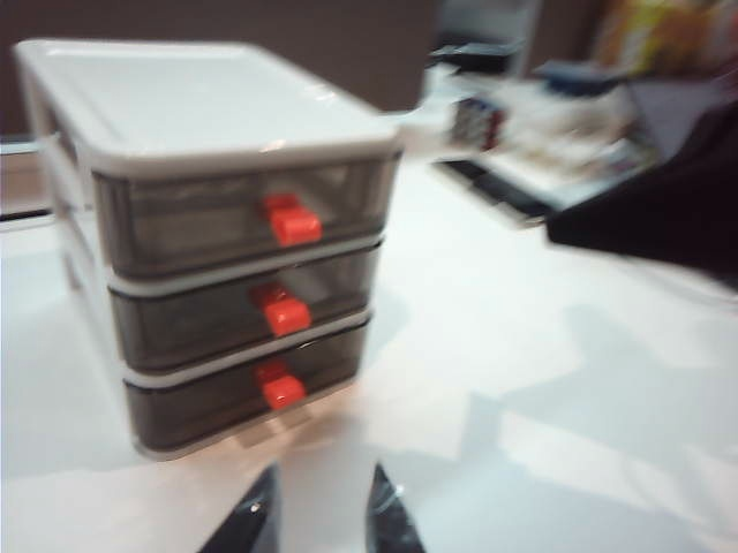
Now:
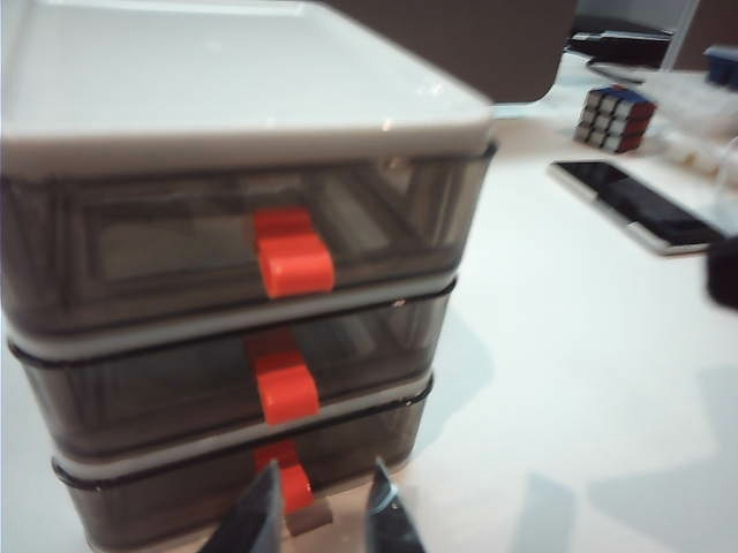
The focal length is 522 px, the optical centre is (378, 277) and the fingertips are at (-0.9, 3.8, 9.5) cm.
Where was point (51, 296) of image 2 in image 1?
[141, 253]
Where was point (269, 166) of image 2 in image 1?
[273, 168]
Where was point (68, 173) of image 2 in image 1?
[162, 176]
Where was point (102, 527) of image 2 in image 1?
[153, 429]
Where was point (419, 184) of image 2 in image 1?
[352, 178]
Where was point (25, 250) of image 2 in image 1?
[130, 224]
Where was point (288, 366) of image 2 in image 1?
[286, 298]
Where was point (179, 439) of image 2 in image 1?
[213, 356]
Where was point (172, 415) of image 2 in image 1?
[208, 338]
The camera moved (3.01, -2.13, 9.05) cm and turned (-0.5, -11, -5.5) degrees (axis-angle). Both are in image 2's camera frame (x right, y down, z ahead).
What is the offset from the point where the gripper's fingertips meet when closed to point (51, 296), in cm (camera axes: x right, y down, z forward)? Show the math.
In image 1: (141, 253)
Lens distortion: small
Without the rotation = (141, 253) rotated by (0.5, 11, 5.5) degrees = (257, 234)
Parallax in x = 257 − 51 = 206 px
Pixels from centre = 257 − 378 = -121 px
Depth = (focal length × move right − pixels from centre × move ahead) / parallax = (522 × 3.01 − (-121) × 9.05) / 206 = (1571.22 − (-1095.05)) / 206 = 2666.27 / 206 = 12.9 cm
Right of the camera = (x − centre x) × depth / focal length = (51 − 378) × 12.9 / 522 = -8.1 cm
Down from the camera = (y − centre y) × depth / focal length = (296 − 277) × 12.9 / 522 = 0.5 cm
From the fingertips = (right, down, depth) − fingertips = (-8.1, 0.5, 12.9) − (-0.9, 3.8, 9.5) = (-7.2, -3.3, 3.4) cm
Between the fingers? no
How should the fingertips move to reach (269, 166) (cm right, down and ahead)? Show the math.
In image 1: (273, 168)
Lens distortion: small
Without the rotation = (273, 168) rotated by (0.5, 11, 5.5) degrees = (385, 161)
Parallax in x = 385 − 269 = 116 px
Pixels from centre = 385 − 378 = 7 px
Depth = (focal length × move right − pixels from centre × move ahead) / parallax = (522 × 3.01 − 7 × 9.05) / 116 = (1571.22 − 63.35) / 116 = 1507.87 / 116 = 13.0 cm
Right of the camera = (x − centre x) × depth / focal length = (269 − 378) × 13.0 / 522 = -2.7 cm
Down from the camera = (y − centre y) × depth / focal length = (166 − 277) × 13.0 / 522 = -2.8 cm
From the fingertips = (right, down, depth) − fingertips = (-2.7, -2.8, 13.0) − (-0.9, 3.8, 9.5) = (-1.8, -6.6, 3.5) cm
Between the fingers? no
